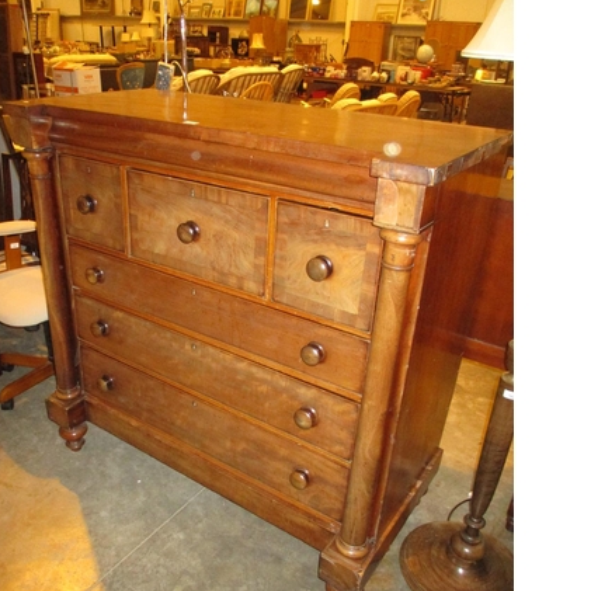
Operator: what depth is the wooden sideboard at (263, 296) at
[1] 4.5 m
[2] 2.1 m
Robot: 2
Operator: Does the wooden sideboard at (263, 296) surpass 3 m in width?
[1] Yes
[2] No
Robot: 2
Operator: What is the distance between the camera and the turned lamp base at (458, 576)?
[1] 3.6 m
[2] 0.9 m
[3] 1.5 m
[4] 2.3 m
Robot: 4
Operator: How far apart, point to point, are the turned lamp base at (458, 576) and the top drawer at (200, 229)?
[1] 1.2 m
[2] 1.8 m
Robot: 1
